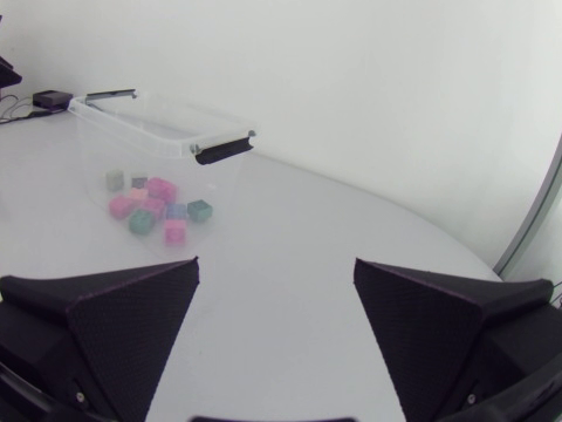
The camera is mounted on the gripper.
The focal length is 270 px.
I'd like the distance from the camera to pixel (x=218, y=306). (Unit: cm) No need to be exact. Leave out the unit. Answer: 30
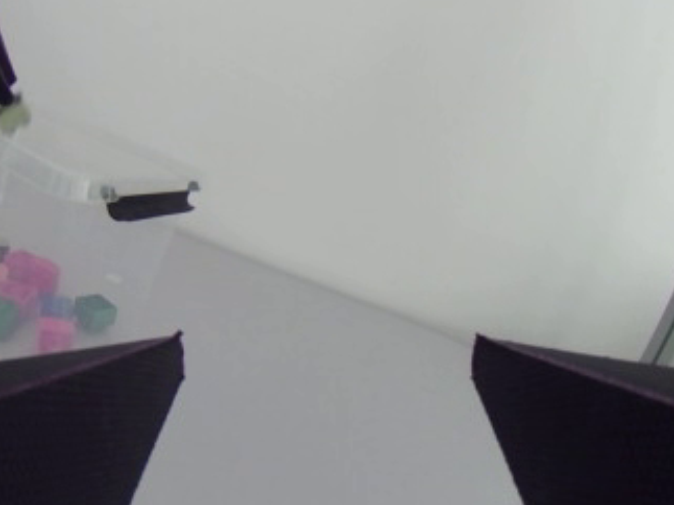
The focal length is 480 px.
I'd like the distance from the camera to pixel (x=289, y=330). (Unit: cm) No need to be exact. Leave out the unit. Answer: 60
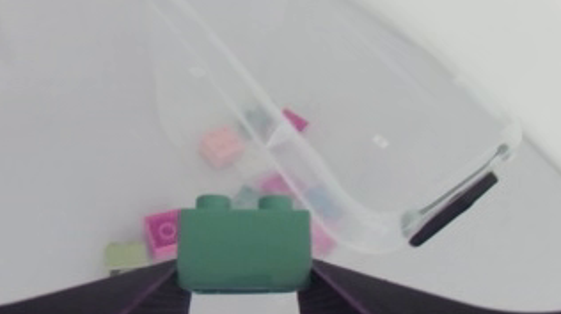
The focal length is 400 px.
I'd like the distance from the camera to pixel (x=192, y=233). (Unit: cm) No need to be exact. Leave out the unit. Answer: 9
